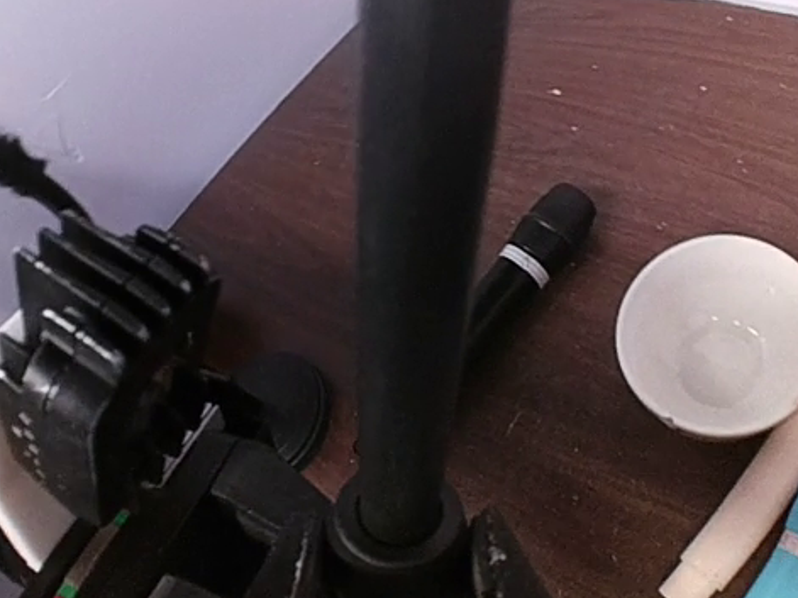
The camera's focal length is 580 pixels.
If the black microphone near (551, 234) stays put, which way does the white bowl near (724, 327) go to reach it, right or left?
Left
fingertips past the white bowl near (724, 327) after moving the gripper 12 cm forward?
No
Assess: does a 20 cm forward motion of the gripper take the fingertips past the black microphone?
No
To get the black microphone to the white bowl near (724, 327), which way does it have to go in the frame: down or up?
Down
